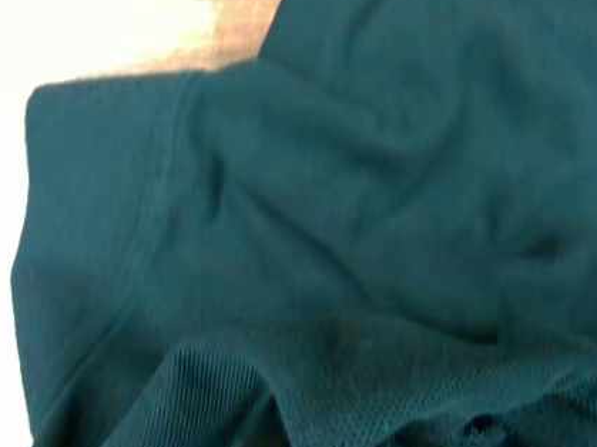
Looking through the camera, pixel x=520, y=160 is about 7.1 in away.
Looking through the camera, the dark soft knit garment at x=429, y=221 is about 7.0 in away.
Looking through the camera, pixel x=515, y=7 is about 7.1 in away.
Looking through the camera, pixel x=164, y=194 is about 6.9 in away.
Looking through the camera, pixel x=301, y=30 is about 7.1 in away.
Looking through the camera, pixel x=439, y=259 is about 7.0 in away.
